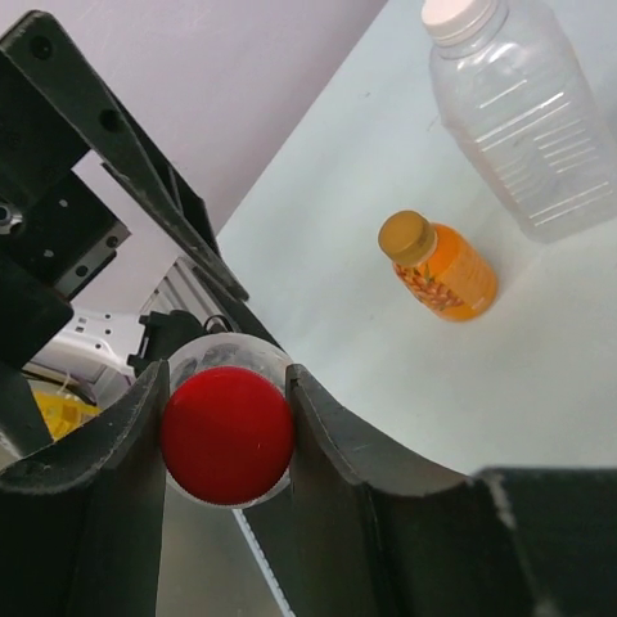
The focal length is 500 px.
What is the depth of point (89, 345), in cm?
54.0
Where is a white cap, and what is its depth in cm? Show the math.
Pixel: (453, 22)
Endpoints: (424, 23), (485, 23)
Size in pixels = 485 - 424 = 61 px
Physical size ≈ 3.3 cm
Distance from the camera = focal length * physical size / size in pixels = 500 * 3.3 / 61 = 27.0 cm
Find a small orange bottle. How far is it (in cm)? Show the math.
Pixel: (447, 275)
Endpoints: (411, 290), (463, 238)
Size in pixels = sqrt((463 - 411)^2 + (290 - 238)^2) = 74 px
Physical size ≈ 5.7 cm
Distance from the camera = focal length * physical size / size in pixels = 500 * 5.7 / 74 = 38.5 cm
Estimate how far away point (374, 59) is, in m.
0.691
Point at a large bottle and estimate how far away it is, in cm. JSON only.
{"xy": [516, 102], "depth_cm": 30.9}
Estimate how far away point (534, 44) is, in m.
0.292
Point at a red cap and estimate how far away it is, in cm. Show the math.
Pixel: (226, 429)
Endpoints: (227, 366), (227, 505)
Size in pixels = 505 - 366 = 139 px
Physical size ≈ 3.1 cm
Distance from the camera = focal length * physical size / size in pixels = 500 * 3.1 / 139 = 11.2 cm
